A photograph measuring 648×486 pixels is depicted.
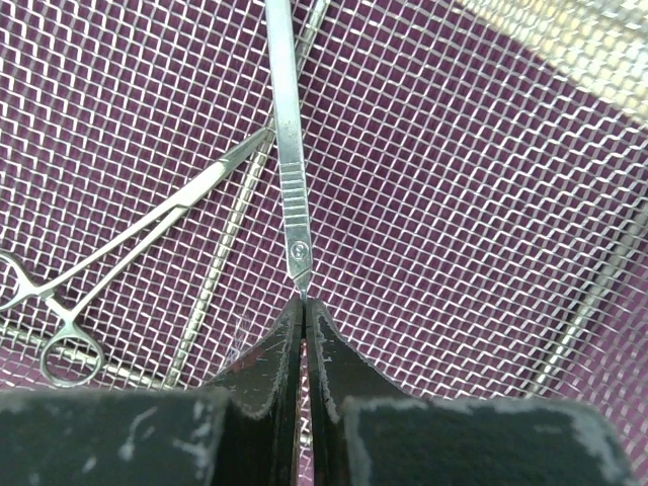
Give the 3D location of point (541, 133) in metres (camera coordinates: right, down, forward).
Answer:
(0.084, -0.043, 0.171)

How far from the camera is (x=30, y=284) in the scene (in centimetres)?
17.6

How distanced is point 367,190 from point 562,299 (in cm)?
9.7

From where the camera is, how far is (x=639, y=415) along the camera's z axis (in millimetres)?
162

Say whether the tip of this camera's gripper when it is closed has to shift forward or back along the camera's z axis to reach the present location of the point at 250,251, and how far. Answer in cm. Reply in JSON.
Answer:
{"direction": "forward", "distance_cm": 3.3}

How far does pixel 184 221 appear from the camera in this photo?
0.176 meters

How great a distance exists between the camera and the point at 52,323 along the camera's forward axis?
186 mm

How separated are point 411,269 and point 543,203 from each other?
59 millimetres

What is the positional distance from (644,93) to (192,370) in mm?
215

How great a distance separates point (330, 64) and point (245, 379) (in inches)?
4.94

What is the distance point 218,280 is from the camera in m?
0.183

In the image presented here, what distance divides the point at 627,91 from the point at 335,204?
0.119 meters

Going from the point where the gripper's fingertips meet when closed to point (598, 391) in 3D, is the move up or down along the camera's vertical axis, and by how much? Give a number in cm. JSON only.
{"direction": "down", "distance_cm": 4.1}

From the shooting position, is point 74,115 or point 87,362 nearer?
point 74,115

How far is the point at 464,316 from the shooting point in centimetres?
19.0

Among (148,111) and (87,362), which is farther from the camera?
(87,362)

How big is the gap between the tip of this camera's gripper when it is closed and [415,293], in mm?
60

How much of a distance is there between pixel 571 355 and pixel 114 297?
0.203m

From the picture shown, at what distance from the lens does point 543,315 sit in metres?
0.189

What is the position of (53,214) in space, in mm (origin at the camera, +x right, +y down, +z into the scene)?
(-110, -12, 175)

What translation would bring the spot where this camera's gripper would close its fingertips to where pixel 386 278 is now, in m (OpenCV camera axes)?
(0.033, -0.006, 0.037)

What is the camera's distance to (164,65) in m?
0.162

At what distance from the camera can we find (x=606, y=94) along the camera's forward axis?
16.7 cm

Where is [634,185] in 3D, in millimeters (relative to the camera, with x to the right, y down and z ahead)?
(124, -23, 175)
